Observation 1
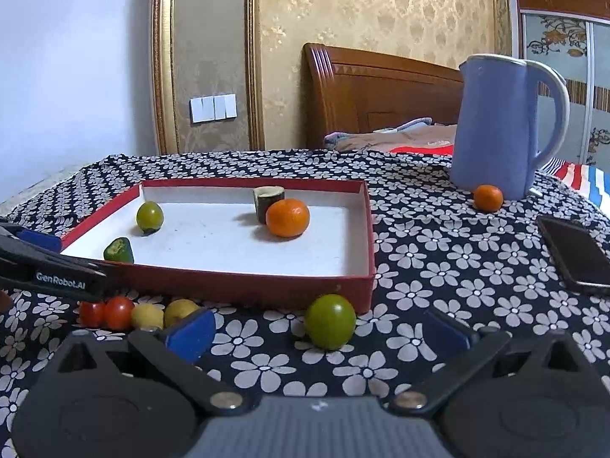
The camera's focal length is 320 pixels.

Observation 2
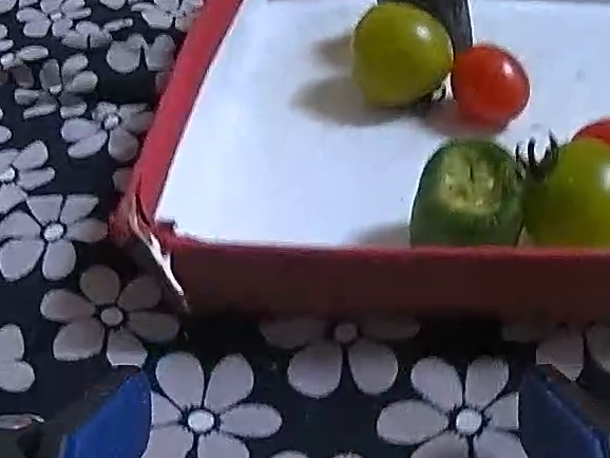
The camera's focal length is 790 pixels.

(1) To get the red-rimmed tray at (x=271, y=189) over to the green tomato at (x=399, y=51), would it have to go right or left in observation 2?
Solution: right
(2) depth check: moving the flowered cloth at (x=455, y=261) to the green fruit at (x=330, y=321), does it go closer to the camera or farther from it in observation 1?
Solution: closer
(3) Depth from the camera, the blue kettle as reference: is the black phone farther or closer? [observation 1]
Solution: closer
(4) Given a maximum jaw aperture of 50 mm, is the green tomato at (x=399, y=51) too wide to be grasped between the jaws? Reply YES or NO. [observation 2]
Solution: NO
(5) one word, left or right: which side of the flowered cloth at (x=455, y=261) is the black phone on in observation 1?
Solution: right
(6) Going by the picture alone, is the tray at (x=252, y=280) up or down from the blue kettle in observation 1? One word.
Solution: down
